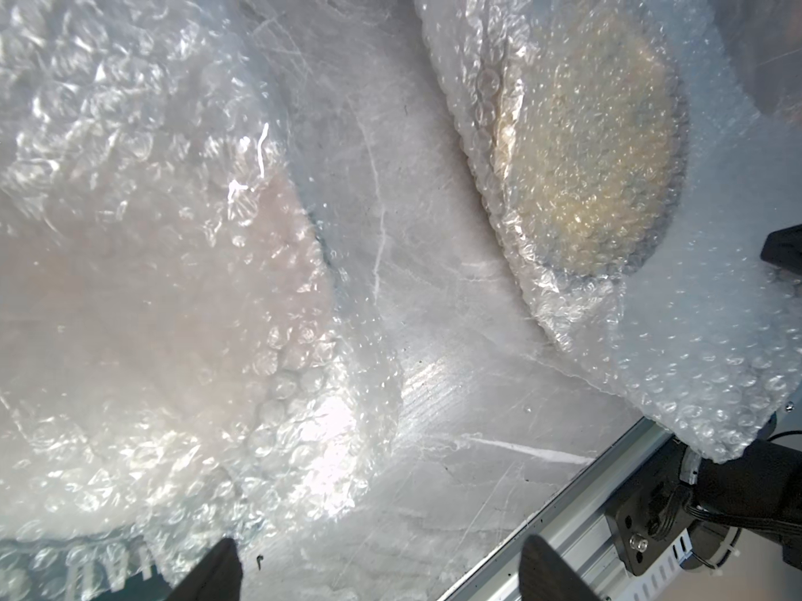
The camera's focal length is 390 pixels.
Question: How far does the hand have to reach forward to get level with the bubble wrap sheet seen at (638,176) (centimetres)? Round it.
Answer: Along where the gripper points, the separation between its tips and the bubble wrap sheet seen at (638,176) is 20 cm.

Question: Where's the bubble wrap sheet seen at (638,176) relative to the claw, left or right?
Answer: From the hand's current position, the bubble wrap sheet seen at (638,176) is to the right.

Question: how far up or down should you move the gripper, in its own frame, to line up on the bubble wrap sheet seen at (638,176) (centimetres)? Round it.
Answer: In the gripper's frame, the bubble wrap sheet seen at (638,176)'s up/down displacement from the approach line is 6 cm up.

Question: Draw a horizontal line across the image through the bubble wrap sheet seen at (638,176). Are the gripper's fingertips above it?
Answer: No.

